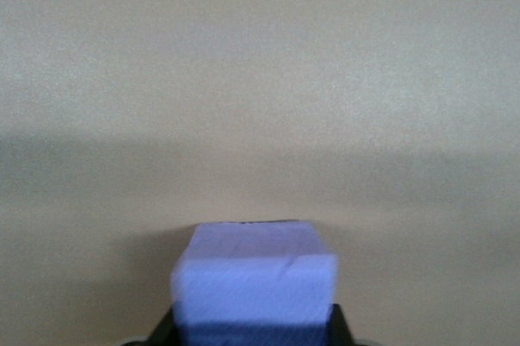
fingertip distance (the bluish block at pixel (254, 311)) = 46 millimetres
